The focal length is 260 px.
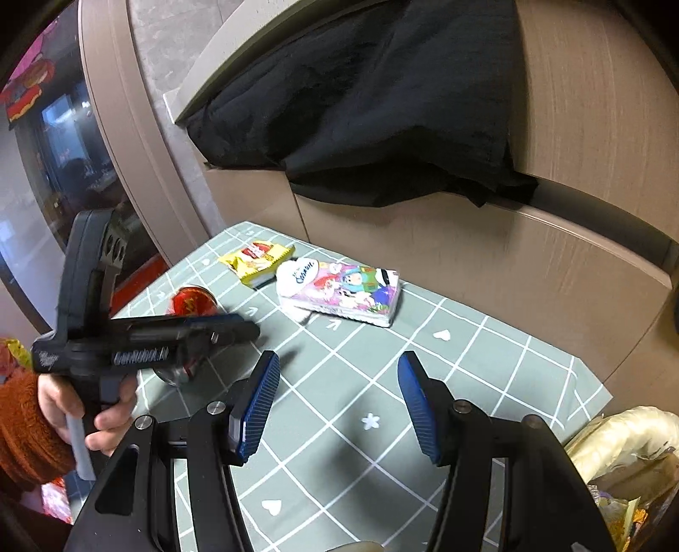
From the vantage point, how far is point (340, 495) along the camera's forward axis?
136 millimetres

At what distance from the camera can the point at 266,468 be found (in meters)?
0.159

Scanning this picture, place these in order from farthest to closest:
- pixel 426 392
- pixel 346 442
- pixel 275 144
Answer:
pixel 275 144
pixel 346 442
pixel 426 392

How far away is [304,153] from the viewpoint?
0.825 ft

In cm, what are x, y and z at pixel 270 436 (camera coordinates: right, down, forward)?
(-5.3, 11.7, 17.9)

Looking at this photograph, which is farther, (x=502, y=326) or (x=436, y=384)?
(x=502, y=326)

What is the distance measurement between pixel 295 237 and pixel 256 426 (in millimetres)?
384

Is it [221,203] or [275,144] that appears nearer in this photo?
[275,144]

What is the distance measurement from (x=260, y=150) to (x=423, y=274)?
260 mm

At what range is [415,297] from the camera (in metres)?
0.257

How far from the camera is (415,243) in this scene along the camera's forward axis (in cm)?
24.5

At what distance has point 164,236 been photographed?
2.216 ft

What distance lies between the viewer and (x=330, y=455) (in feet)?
0.527

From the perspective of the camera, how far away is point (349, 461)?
0.510ft

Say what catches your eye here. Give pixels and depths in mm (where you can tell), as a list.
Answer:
- black cloth (382, 106): 138 mm
- yellowish trash bag (628, 450)

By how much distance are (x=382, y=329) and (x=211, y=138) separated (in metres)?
0.473

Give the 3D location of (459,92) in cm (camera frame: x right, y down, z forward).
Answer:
(6.3, -10.1, 9.5)

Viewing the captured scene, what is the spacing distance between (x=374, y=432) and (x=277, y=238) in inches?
12.90
